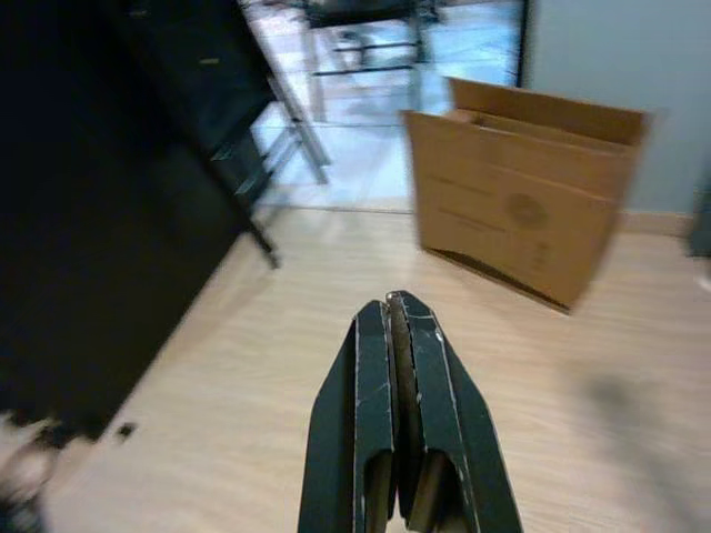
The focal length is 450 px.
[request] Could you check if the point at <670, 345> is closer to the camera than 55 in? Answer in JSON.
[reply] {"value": true}
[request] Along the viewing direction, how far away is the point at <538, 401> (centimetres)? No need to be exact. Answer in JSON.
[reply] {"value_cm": 89}
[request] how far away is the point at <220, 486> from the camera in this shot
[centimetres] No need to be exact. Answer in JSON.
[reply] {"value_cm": 89}
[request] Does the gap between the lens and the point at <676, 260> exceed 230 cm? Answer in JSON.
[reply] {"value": false}
